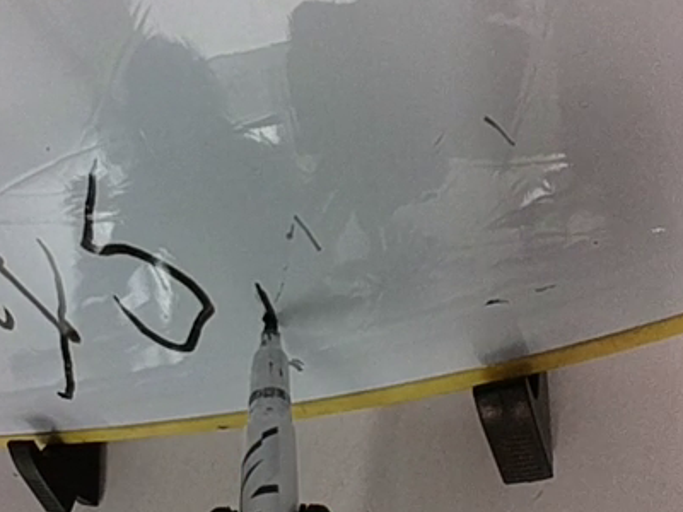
Of the marker at pixel (x=267, y=446) and the spot at pixel (x=624, y=463), the camera is closer to the marker at pixel (x=267, y=446).
The spot at pixel (x=152, y=161) lies at roughly 0.120 m from the camera.
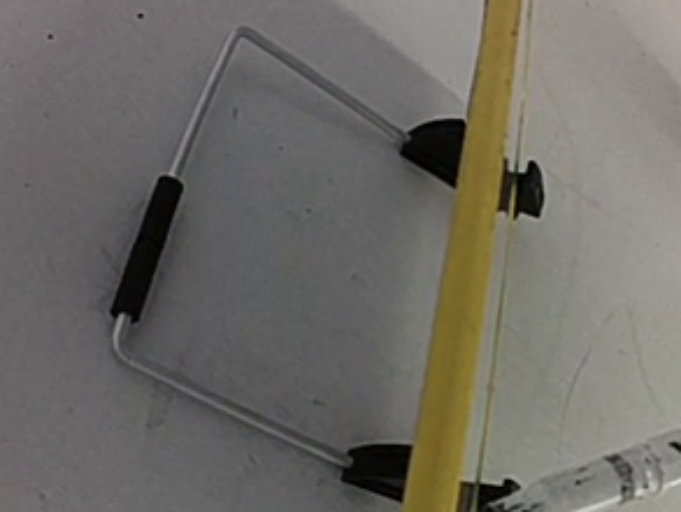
Of the spot at pixel (x=677, y=257) and the spot at pixel (x=289, y=459), the camera is closer to the spot at pixel (x=289, y=459).
The spot at pixel (x=342, y=450) lies at roughly 0.292 m from the camera.
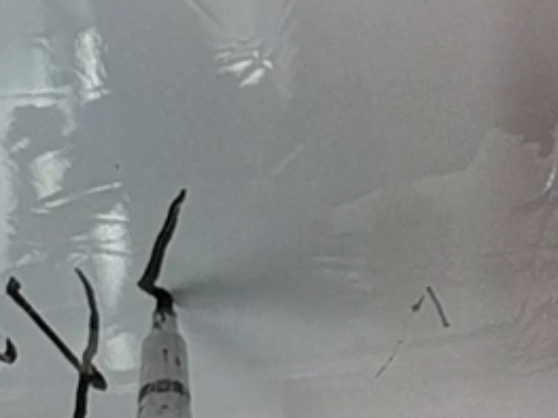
Of the spot at pixel (x=327, y=151) and the spot at pixel (x=323, y=410), the camera is closer to the spot at pixel (x=327, y=151).
The slim white marker at pixel (x=153, y=408) lies at roughly 0.108 m from the camera.
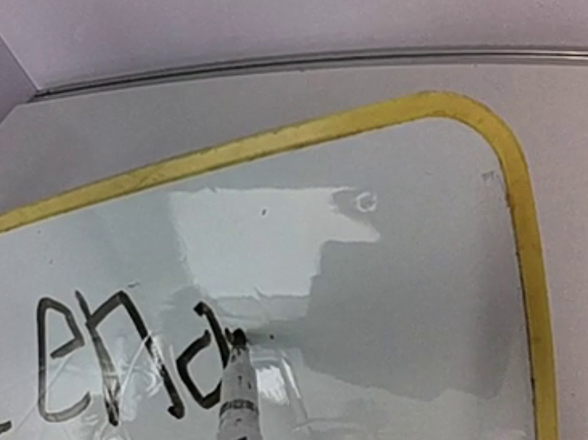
Of the spot at pixel (x=201, y=275) and the spot at pixel (x=351, y=32), the camera is closer to the spot at pixel (x=201, y=275).
The spot at pixel (x=256, y=5) lies at roughly 0.554 m from the camera.
